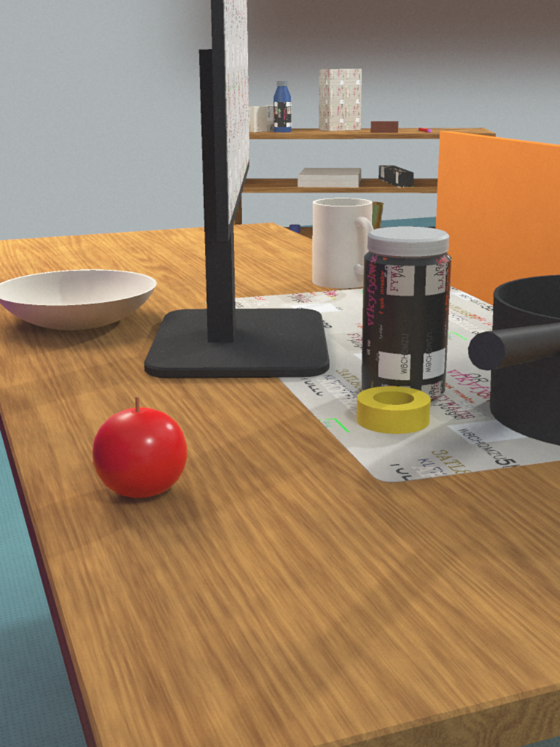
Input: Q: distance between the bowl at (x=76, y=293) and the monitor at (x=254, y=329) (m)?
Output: 0.253
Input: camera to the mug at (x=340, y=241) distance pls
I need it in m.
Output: 1.194
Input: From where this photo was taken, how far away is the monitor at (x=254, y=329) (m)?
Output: 0.992
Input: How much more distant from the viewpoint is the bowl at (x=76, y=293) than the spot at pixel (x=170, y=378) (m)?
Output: 0.254
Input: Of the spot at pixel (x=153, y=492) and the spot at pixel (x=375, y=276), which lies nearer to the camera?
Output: spot at pixel (x=153, y=492)
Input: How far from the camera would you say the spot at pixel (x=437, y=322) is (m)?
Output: 0.780
